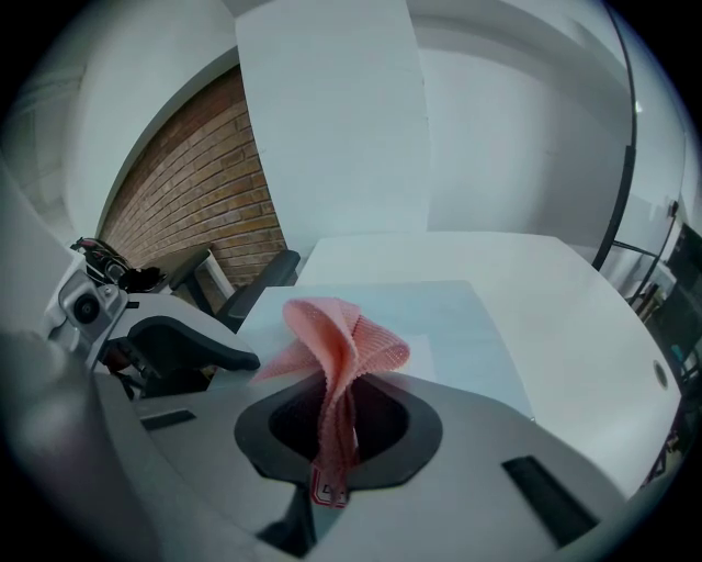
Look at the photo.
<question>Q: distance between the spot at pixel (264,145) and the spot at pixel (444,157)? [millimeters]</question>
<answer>Around 534 millimeters</answer>
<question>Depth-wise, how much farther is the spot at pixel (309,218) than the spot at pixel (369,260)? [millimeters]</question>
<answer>Around 95 millimeters</answer>
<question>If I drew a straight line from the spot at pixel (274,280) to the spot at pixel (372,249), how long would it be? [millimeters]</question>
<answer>Around 236 millimeters</answer>
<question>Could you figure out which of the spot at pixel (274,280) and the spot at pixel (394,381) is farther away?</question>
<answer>The spot at pixel (274,280)</answer>
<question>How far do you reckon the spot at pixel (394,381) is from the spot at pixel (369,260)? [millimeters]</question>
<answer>Around 275 millimeters</answer>
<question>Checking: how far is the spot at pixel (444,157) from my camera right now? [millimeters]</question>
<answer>Around 421 millimeters</answer>
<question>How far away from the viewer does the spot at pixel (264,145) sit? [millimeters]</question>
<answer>Around 316 millimeters</answer>
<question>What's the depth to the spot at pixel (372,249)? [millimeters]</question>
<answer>Around 371 millimeters</answer>
